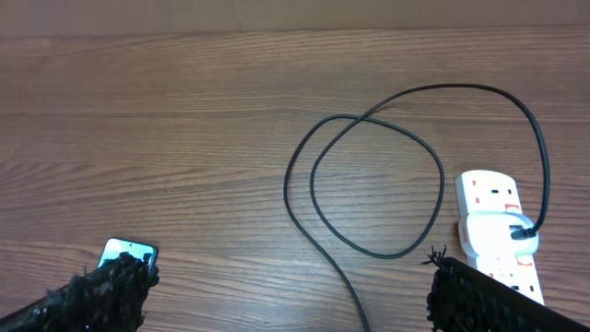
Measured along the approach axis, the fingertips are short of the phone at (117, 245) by 24.6 centimeters.
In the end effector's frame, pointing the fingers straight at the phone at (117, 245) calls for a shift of 23.8 centimeters left and 19.6 centimeters down.
